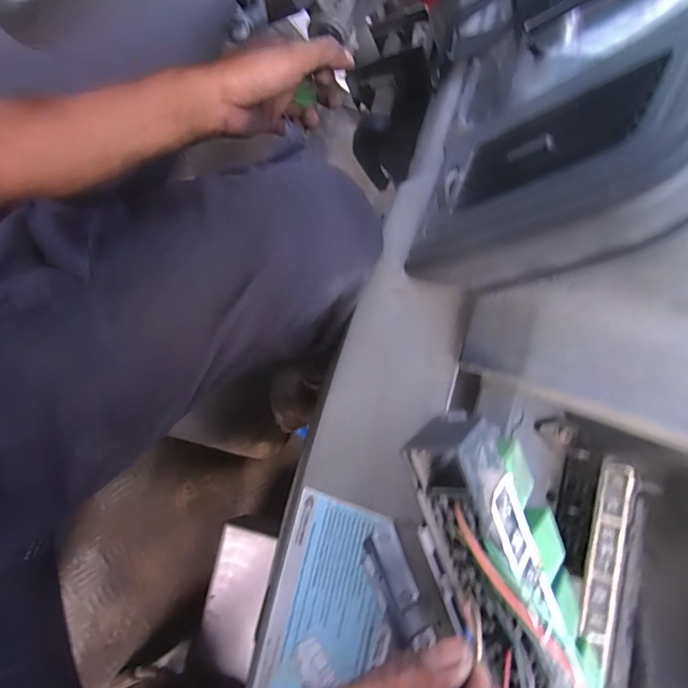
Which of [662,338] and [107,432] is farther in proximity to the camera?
[107,432]

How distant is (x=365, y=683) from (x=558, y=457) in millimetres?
214

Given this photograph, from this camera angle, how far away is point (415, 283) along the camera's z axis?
30.4 cm

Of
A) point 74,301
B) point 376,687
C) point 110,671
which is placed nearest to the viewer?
point 376,687

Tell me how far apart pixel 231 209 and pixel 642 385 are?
0.843 feet

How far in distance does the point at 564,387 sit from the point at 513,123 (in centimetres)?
15.9

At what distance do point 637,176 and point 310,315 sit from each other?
7.70 inches

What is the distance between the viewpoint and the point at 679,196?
0.624ft

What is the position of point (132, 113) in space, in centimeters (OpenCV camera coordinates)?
(-16.8, -18.3, 33.5)

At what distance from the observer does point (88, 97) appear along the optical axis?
328 mm

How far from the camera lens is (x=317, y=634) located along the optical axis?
0.871 feet

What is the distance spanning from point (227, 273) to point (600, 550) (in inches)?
11.79

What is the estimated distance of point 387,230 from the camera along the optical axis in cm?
33.5

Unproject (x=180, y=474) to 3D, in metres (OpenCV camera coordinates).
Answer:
(-0.238, 0.188, 0.637)

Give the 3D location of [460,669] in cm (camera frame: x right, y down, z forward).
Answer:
(4.4, 12.5, 18.4)

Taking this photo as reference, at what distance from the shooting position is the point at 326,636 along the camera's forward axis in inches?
10.33

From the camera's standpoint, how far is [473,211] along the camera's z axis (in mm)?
270

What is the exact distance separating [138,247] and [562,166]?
0.834 ft

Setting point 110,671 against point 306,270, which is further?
point 110,671

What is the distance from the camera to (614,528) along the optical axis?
309mm

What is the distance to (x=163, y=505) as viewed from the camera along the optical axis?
2.047 ft

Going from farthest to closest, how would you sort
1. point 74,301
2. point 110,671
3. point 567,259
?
1. point 110,671
2. point 74,301
3. point 567,259
